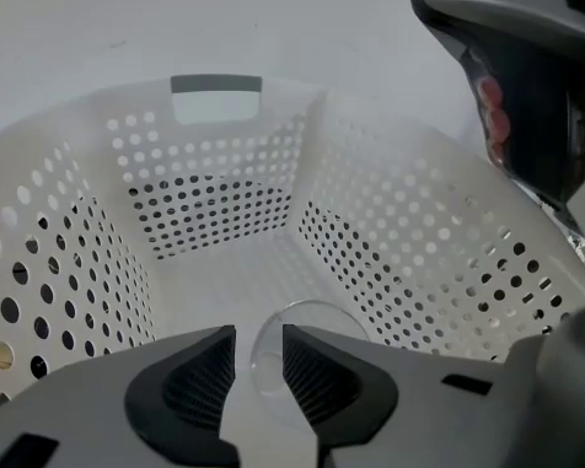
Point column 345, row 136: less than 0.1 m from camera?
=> No.
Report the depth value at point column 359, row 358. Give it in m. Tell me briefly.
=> The depth of point column 359, row 358 is 0.066 m.
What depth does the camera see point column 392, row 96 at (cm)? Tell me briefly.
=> The z-distance from the camera to point column 392, row 96 is 31.6 cm.
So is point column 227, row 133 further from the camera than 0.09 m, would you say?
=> Yes.
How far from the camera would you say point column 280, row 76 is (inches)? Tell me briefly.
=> Along the camera's viewing axis, point column 280, row 76 is 10.8 in out.
